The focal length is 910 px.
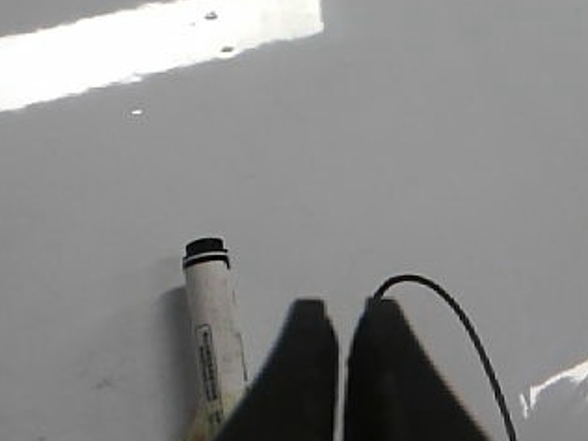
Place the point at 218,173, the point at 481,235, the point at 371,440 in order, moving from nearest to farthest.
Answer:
the point at 371,440 < the point at 218,173 < the point at 481,235

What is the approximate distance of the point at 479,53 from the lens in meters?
0.402

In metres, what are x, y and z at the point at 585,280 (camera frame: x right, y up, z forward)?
(0.120, -0.024, 0.379)

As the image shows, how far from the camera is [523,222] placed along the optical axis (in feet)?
1.242

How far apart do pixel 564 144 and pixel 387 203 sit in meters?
0.096

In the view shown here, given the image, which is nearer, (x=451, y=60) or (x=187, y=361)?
(x=187, y=361)

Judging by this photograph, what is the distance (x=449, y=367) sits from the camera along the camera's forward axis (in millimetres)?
347

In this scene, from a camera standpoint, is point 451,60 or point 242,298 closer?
point 242,298

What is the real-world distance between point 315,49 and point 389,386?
0.293m

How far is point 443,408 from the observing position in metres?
0.089

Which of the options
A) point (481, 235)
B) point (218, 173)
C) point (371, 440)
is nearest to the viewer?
point (371, 440)

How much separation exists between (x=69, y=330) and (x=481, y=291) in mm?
155

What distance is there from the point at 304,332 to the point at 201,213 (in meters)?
0.234

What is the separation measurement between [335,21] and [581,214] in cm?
13.4

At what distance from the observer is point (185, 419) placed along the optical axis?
309 millimetres

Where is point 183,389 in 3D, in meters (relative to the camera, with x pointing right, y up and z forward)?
(-0.036, -0.054, 0.312)

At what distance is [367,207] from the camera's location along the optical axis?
0.357 m

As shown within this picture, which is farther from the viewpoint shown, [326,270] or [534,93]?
[534,93]

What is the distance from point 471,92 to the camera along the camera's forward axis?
39.3cm

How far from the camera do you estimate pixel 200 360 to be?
12.06 inches

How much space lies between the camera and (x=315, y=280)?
340 millimetres

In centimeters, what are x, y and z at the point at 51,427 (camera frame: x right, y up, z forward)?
(-7.3, -6.2, 29.6)

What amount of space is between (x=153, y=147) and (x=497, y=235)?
0.468 feet
